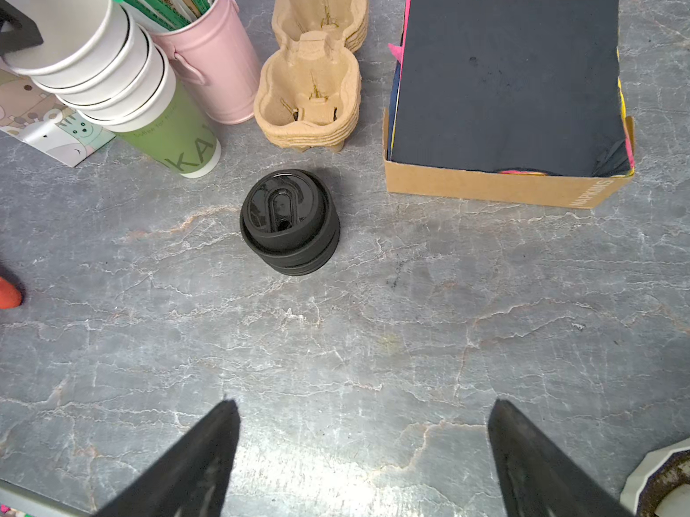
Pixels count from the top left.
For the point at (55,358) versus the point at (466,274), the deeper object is the point at (55,358).
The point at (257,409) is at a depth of 286 mm.
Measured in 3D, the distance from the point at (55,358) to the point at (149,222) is 160 mm.
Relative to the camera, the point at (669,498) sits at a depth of 211 mm.
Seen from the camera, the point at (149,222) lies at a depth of 363 mm.
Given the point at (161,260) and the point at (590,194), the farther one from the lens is the point at (161,260).
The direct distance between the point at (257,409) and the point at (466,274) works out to 232 mm.
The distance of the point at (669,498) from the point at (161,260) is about 494 mm.
